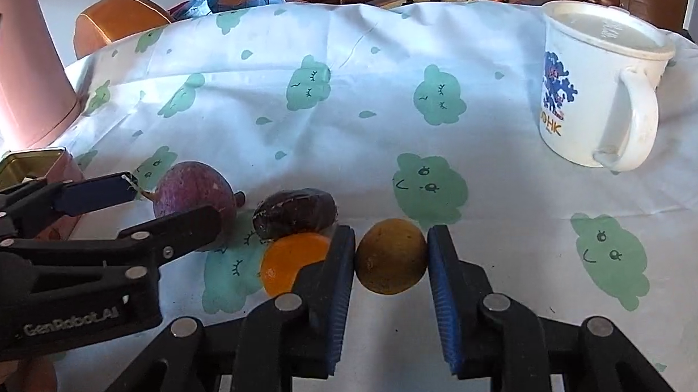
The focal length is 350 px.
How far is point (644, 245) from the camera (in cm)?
15.8
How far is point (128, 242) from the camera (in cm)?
9.4
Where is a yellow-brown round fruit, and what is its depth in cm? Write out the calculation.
Pixel: (391, 255)
Edge pixels: (391, 218), (391, 294)
Size in the image = 294 - 218 = 76 px
Real size ≈ 2.6 cm
Depth = focal length · real size / size in the image = 350 · 2.6 / 76 = 12.0 cm
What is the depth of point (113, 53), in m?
0.37
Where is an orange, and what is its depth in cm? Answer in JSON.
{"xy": [291, 252], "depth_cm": 14.1}
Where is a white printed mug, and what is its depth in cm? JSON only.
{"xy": [605, 58], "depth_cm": 16.6}
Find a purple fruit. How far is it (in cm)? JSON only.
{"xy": [186, 186], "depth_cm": 15.6}
